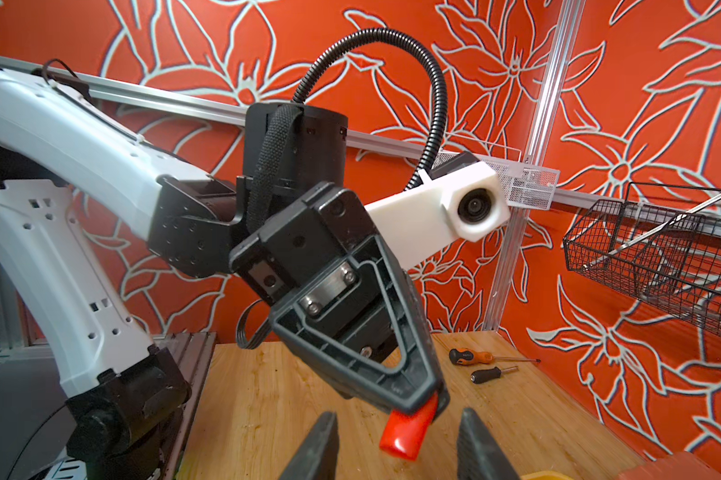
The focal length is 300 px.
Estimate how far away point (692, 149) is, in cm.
51.9
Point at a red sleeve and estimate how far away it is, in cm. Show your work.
Location: (406, 434)
Edge pixels: (391, 413), (427, 428)
Size in pixels = √((427 - 391)² + (428 - 413)²) = 39 px
Actual size ≈ 1.3 cm
Distance = focal length · actual size / size in pixels = 300 · 1.3 / 39 = 10.0 cm
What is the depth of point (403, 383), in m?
0.11
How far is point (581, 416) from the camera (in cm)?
61.5
